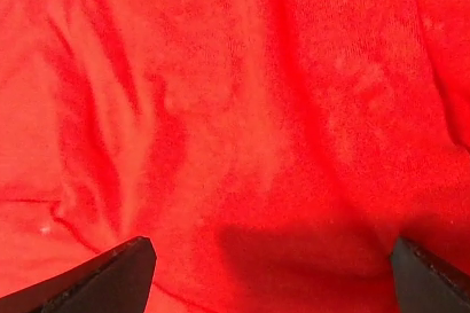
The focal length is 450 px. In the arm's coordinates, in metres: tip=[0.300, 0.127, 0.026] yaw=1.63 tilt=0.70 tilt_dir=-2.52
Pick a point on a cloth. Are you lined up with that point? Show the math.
Cloth: at (275, 95)
Where the gripper would land if it went straight down: (284, 240)
Error right in the image ≈ -0.003 m
Error up in the image ≈ 0.049 m
Image right, in the arm's axes = (cos(yaw), sin(yaw)) = (cos(1.63), sin(1.63)) = (-0.059, 0.998)
Image up, in the arm's axes = (-sin(yaw), cos(yaw)) = (-0.998, -0.059)
Move = error right × image right + error up × image up = -0.003 × (-0.059, 0.998) + 0.049 × (-0.998, -0.059) = (-0.049, -0.006) m
Target = tip + move = (0.300, 0.127) + (-0.049, -0.006) = (0.251, 0.121) m
Length of the move = √((-0.049)² + (-0.006)²) = 0.049 m
Lined up (within 0.02 m)? 0.049 ≥ 0.02, so no
